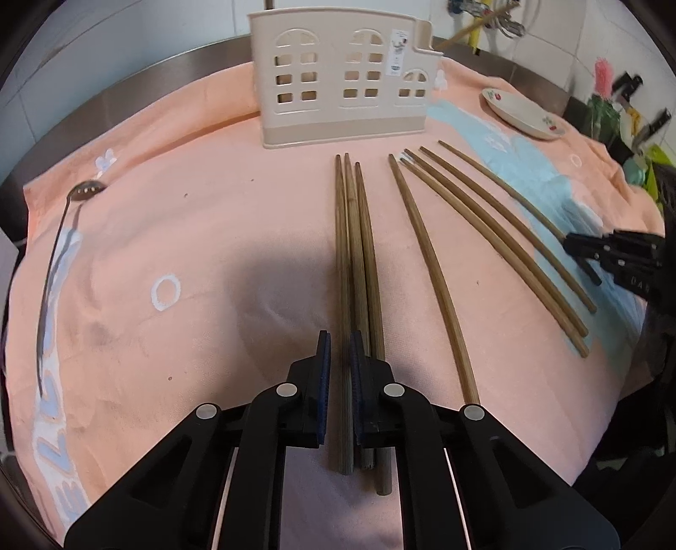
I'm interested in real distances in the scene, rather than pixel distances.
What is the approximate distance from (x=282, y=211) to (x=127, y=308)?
0.14m

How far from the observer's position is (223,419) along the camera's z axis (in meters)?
0.07

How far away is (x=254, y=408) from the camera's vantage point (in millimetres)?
68

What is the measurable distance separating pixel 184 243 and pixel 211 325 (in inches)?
2.86

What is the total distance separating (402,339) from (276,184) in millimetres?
154

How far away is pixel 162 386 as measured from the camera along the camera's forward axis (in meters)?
0.11

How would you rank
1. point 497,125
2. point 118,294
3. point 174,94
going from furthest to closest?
point 497,125
point 174,94
point 118,294

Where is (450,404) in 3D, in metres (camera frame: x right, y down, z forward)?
(0.058, 0.070, 0.117)

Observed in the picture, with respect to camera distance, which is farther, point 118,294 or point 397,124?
point 397,124

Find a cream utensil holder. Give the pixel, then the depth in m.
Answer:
(342, 81), 0.192 m

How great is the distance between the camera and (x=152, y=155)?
0.750 ft

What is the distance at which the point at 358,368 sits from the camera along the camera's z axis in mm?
94

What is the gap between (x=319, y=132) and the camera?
0.23 meters

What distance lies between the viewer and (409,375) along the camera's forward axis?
4.97 inches

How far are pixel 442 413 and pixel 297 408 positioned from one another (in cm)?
4.7

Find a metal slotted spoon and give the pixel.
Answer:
[88, 188]

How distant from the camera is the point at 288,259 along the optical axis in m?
0.16

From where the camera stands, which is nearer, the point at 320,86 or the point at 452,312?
the point at 452,312

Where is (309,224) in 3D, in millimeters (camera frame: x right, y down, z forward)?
(-21, -34, 179)
